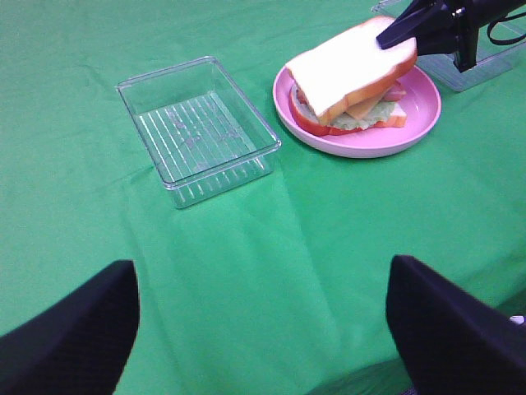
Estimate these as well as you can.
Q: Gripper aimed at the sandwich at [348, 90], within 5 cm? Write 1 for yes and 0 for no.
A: 0
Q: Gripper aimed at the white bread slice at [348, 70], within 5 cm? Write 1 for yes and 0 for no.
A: 0
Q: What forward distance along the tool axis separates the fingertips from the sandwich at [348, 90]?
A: 35.9 cm.
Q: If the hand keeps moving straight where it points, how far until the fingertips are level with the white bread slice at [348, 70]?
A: 37.8 cm.
